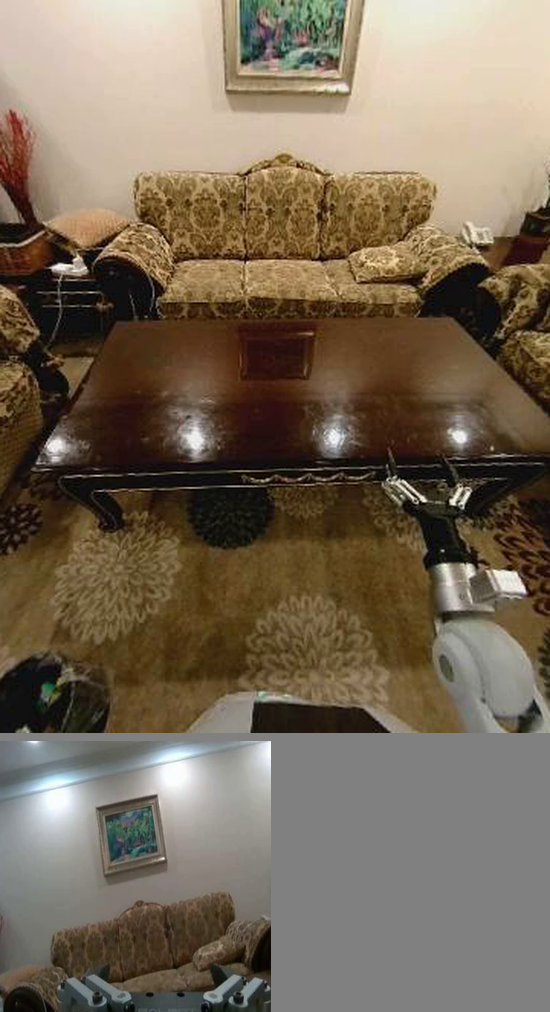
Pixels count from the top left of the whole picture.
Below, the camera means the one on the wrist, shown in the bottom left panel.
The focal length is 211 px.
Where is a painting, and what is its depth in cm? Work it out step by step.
Location: (131, 833)
Edges: (100, 841), (162, 831)
Apparent span = √((162 − 100)² + (841 − 831)²) = 63 px
Actual span ≈ 78.7 cm
Distance = focal length × actual span / apparent span = 211 × 78.7 / 63 = 263.6 cm
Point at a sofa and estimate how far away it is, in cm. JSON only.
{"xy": [154, 941], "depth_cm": 226.4}
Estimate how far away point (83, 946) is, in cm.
226.1
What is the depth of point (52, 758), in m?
2.606
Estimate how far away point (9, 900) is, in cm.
257.7
